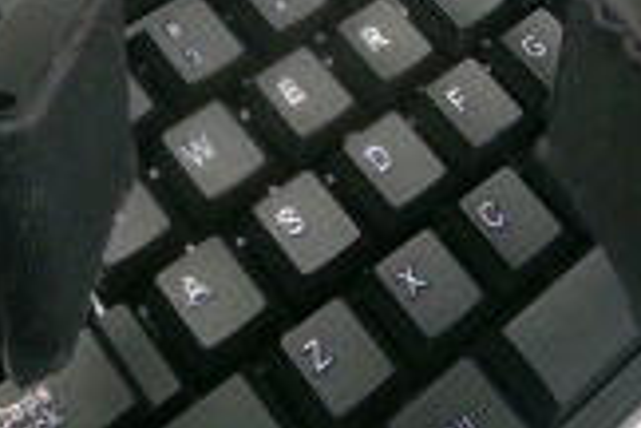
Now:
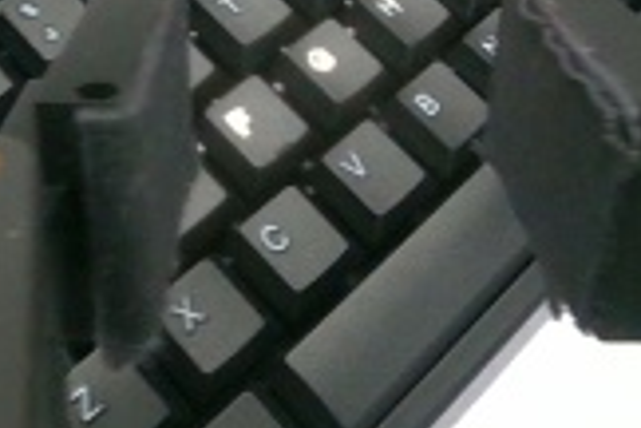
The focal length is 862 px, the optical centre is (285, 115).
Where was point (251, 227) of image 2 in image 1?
[469, 202]
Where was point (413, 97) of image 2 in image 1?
hidden
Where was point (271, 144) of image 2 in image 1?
[487, 124]
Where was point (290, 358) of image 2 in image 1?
[507, 330]
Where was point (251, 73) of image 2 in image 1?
[463, 55]
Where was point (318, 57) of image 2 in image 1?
[531, 44]
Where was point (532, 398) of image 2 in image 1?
out of view
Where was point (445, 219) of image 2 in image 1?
out of view
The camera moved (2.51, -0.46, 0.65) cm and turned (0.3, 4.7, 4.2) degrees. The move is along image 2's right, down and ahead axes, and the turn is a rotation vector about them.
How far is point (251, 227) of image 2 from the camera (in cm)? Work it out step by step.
Same point in image 1: (469, 202)
Lens distortion: small
Without the rotation = (469, 202) rotated by (-0.3, -4.7, -4.2) degrees = (402, 194)
Parallax in x = 402 - 251 = 151 px
Pixels from centre = 402 - 285 = 117 px
Depth = (focal length * move right - pixels from centre * move ahead) / parallax = (862 * 2.51 - 117 * 0.65) / 151 = (2163.62 - 76.05) / 151 = 2087.57 / 151 = 13.8 cm
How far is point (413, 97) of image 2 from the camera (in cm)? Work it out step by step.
Same point in image 1: hidden, so can't triangulate
Estimated depth: about 15.4 cm
